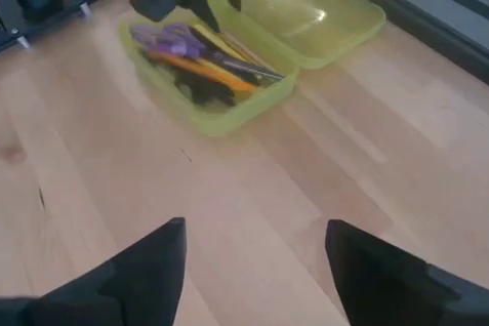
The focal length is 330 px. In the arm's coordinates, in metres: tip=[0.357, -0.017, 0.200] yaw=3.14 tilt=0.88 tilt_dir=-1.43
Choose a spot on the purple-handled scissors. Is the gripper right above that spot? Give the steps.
Purple-handled scissors: pixel (170, 39)
Going straight down, the gripper lands at: (276, 318)
Gap right in the picture ≈ -0.117 m
Gap up in the picture ≈ 0.356 m
Picture right, in the arm's axes = (cos(yaw), sin(yaw)) = (cos(3.14), sin(3.14)) = (-1.000, 0.002)
Picture up, in the arm's axes = (-sin(yaw), cos(yaw)) = (-0.002, -1.000)
Move = gap right · picture right + gap up · picture up = -0.117 · (-1.000, 0.002) + 0.356 · (-0.002, -1.000) = (0.116, -0.356) m
New position = tip + move = (0.357, -0.017) + (0.116, -0.356) = (0.473, -0.373) m
Length of the move = √(0.116² + (-0.356)²) = 0.374 m
Lined up (within 0.02 m)? 0.374 ≥ 0.02, so no
